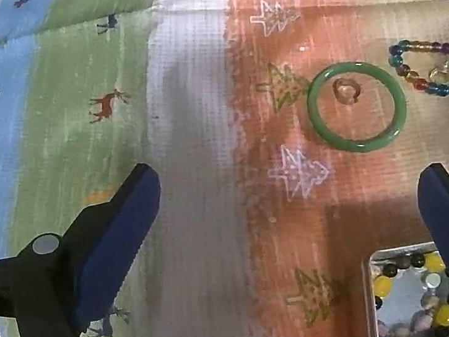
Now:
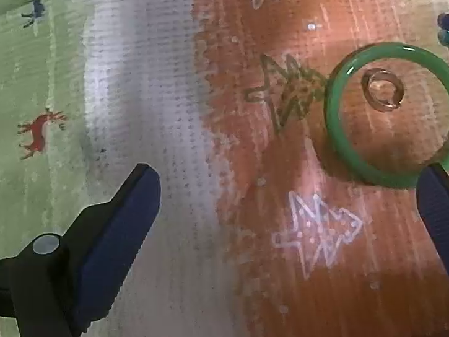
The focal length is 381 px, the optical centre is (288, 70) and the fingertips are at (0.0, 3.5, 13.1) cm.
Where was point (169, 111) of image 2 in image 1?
[205, 95]
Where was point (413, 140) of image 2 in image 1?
[366, 124]
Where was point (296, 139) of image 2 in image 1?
[288, 115]
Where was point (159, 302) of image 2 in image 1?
[186, 214]
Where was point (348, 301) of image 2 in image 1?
[316, 223]
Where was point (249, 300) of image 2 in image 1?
[250, 209]
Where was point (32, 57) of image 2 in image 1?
[104, 54]
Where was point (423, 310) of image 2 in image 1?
[371, 239]
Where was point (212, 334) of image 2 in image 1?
[221, 235]
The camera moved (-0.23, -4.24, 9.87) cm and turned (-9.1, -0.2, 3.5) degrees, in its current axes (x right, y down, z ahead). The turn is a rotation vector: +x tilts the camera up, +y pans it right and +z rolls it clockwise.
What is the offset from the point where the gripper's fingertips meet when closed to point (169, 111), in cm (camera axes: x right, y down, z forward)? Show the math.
Match in image 1: (205, 95)
Lens distortion: small
With the camera's turn undone = (205, 95) rotated by (9.1, 0.2, -3.5) degrees = (206, 39)
Shift in y = 39 - 111 = -72 px
Pixels from centre = 39 - 70 = -31 px
Depth = (focal length · move down - pixels from centre · move ahead) / shift = (381 · (-4.24) - (-31) · 9.87) / (-72) = (-1615.44 - (-305.97)) / (-72) = -1309.47 / (-72) = 18.2 cm
Right of the camera ≈ -5.9 cm
Down from the camera ≈ 2.1 cm
Offset = (right, down, depth) - fingertips = (-5.9, 2.1, 18.2) - (0.0, 3.5, 13.1) = (-5.9, -1.4, 5.1) cm
Between the fingers? no
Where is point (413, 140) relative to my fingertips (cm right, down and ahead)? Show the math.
Match in image 1: (366, 124)
Lens distortion: small
With the camera's turn undone = (366, 124) rotated by (9.1, 0.2, -3.5) degrees = (368, 58)
Shift in y = 58 - 140 = -82 px
Pixels from centre = 58 - 70 = -12 px
Depth = (focal length · move down - pixels from centre · move ahead) / shift = (381 · (-4.24) - (-12) · 9.87) / (-82) = (-1615.44 - (-118.44)) / (-82) = -1497 / (-82) = 18.3 cm
Right of the camera ≈ 6.3 cm
Down from the camera ≈ 3.6 cm
Offset = (right, down, depth) - fingertips = (6.3, 3.6, 18.3) - (0.0, 3.5, 13.1) = (6.3, 0.1, 5.2) cm
Between the fingers? no
